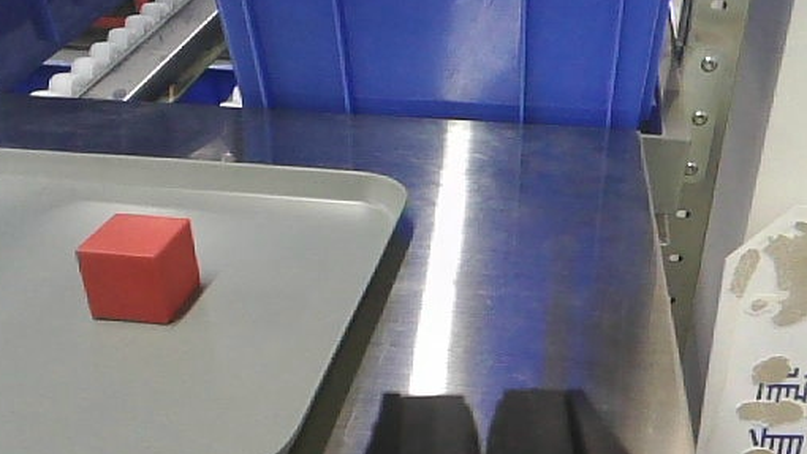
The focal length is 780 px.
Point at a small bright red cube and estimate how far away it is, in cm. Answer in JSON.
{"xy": [140, 260], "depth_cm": 32.5}
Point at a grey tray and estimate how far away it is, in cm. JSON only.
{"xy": [174, 418], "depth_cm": 29.4}
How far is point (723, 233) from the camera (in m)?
0.852
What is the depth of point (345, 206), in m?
0.437
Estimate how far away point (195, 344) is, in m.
0.332
